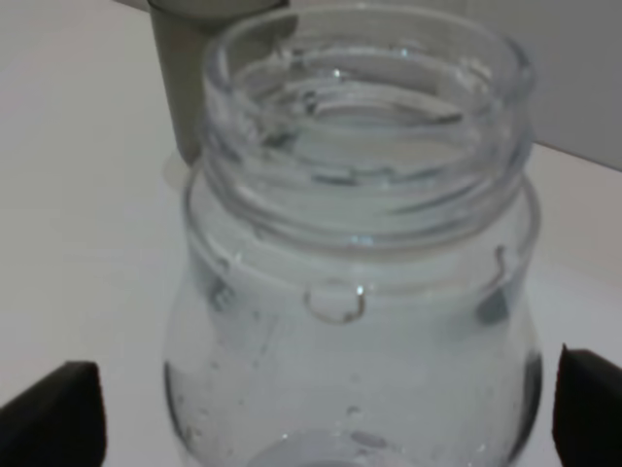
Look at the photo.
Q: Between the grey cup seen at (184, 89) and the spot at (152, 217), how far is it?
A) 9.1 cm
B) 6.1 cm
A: B)
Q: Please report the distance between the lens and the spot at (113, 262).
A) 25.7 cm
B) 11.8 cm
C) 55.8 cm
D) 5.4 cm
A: A)
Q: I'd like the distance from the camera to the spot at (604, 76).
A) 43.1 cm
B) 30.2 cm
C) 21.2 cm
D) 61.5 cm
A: B)
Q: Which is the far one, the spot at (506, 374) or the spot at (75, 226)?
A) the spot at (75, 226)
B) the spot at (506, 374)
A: A)
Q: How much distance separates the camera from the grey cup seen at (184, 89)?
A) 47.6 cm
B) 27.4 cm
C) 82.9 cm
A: B)
